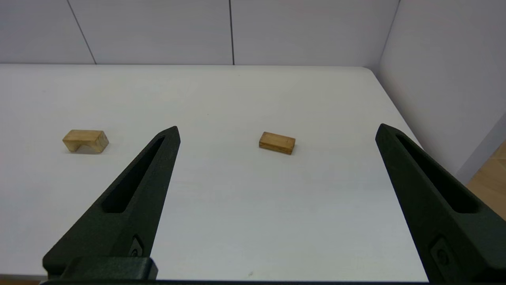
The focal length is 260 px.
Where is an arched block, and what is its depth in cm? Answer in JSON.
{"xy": [86, 140], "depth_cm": 42.2}
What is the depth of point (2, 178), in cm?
39.6
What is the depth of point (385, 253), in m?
0.297
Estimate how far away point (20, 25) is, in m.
0.653
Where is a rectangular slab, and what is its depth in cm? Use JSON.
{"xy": [276, 142], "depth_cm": 43.1}
